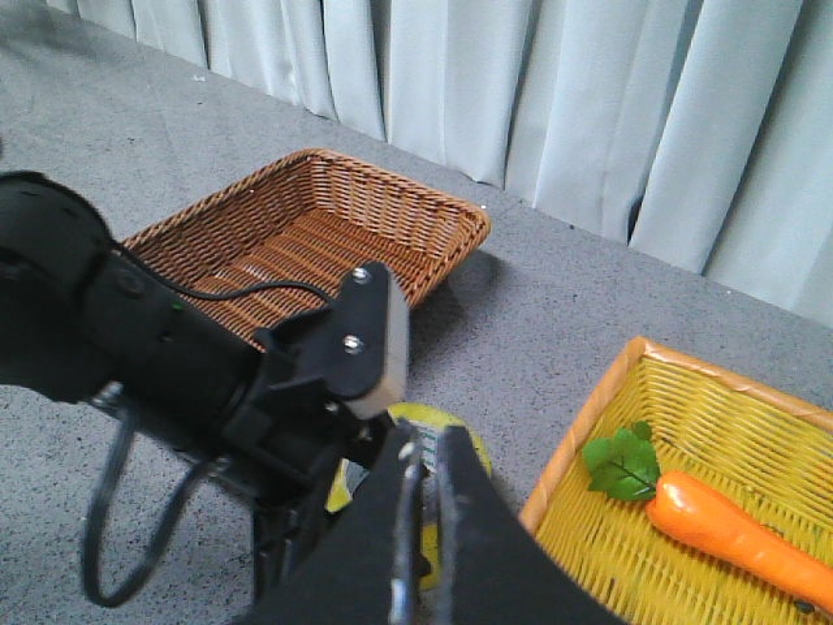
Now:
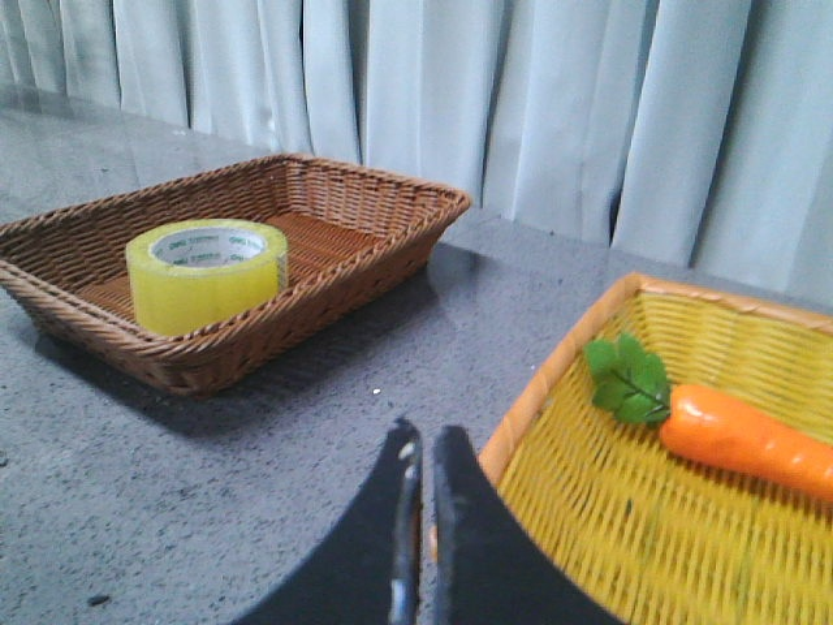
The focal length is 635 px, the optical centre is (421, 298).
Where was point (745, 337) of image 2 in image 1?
[735, 413]
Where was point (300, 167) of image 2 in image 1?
[324, 164]
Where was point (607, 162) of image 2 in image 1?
[629, 173]
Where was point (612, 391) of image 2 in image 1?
[606, 475]
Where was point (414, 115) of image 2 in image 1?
[438, 95]
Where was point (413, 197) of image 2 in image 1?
[434, 209]
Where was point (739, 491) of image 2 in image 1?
[708, 567]
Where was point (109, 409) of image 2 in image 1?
[172, 465]
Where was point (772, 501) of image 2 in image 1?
[735, 579]
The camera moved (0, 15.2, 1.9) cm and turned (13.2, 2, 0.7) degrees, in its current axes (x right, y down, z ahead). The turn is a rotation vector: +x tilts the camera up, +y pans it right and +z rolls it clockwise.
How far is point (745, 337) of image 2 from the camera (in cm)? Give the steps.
Same point in image 1: (735, 413)
Lens distortion: small
With the camera's turn undone = (735, 413) rotated by (-13.2, -2, -0.7) degrees = (731, 566)
Shift in y = 566 - 337 = 229 px
Pixels from centre = 566 - 298 = 268 px
Depth = (focal length · move down - pixels from centre · move ahead) / shift = (635 · 15.2 - 268 · 1.9) / 229 = (9652 - 509.2) / 229 = 9142.8 / 229 = 39.9 cm
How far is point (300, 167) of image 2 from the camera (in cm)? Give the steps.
Same point in image 1: (324, 164)
Lens distortion: small
With the camera's turn undone = (324, 164) rotated by (-13.2, -2, -0.7) degrees = (303, 313)
Shift in y = 313 - 167 = 146 px
Pixels from centre = 313 - 298 = 15 px
Depth = (focal length · move down - pixels from centre · move ahead) / shift = (635 · 15.2 - 15 · 1.9) / 146 = (9652 - 28.5) / 146 = 9623.5 / 146 = 65.9 cm
